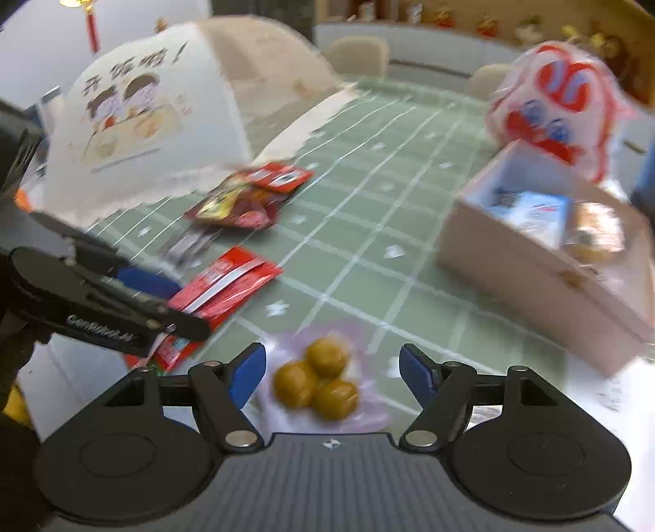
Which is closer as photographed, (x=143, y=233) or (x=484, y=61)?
(x=143, y=233)

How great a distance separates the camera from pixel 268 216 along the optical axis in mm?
281

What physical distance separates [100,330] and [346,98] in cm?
64.0

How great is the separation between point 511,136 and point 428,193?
0.193m

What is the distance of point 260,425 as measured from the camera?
17.0 centimetres

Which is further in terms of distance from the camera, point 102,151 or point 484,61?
point 484,61

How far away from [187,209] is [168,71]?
0.217m

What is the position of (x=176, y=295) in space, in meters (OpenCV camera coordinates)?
(-0.123, 0.014, 0.220)

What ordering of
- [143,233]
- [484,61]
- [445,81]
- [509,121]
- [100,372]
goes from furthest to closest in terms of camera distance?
[445,81]
[484,61]
[509,121]
[143,233]
[100,372]

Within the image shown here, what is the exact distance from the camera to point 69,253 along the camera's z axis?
5.48 inches

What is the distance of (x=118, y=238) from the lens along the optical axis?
29.6cm

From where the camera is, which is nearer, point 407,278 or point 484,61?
point 407,278

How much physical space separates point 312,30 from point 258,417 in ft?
5.680

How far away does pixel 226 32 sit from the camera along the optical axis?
1.284ft

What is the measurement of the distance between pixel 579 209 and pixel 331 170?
0.980ft

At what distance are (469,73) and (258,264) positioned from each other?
52.29 inches

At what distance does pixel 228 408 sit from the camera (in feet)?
0.219

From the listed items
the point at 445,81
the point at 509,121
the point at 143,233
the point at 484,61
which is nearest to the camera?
the point at 143,233

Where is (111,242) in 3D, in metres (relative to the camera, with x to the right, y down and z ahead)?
(-0.261, -0.041, 0.292)

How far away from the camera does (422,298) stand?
0.757ft

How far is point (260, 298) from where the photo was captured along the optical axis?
23.5 cm

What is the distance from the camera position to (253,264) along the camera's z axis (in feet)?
0.790

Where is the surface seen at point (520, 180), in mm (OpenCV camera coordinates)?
(235, -120, 313)
